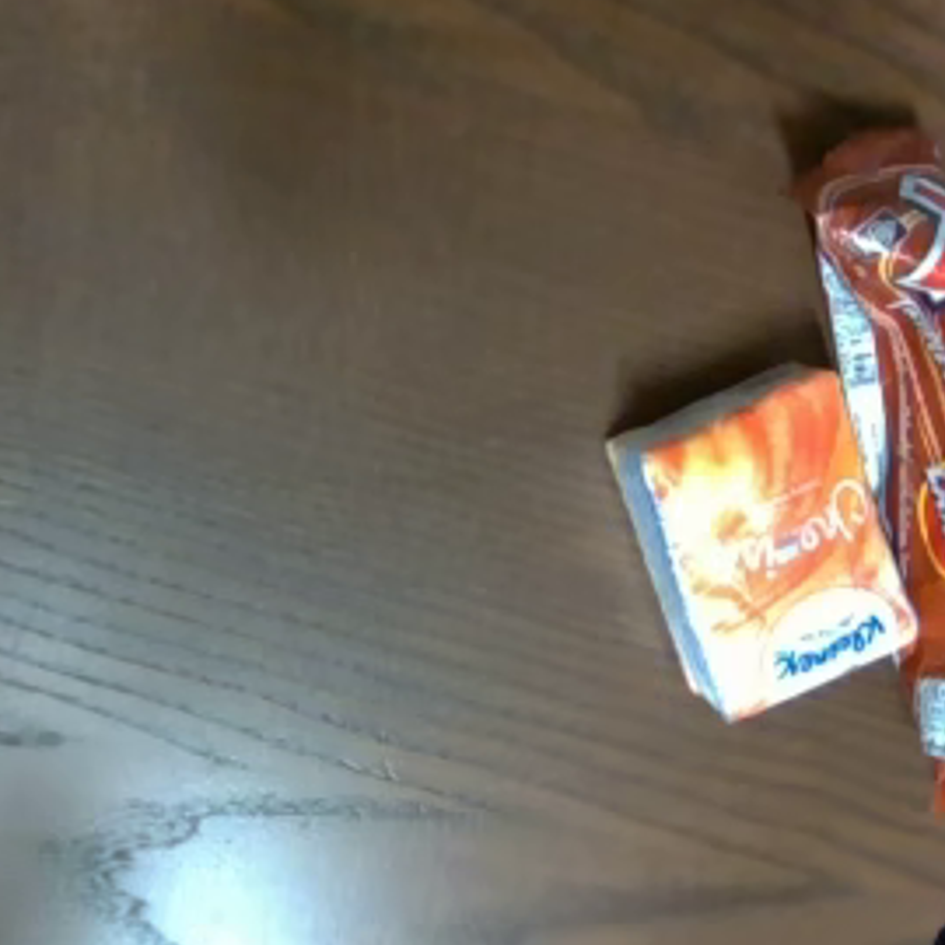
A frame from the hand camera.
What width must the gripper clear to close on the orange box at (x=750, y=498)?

5 centimeters

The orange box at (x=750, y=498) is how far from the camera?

26 centimeters

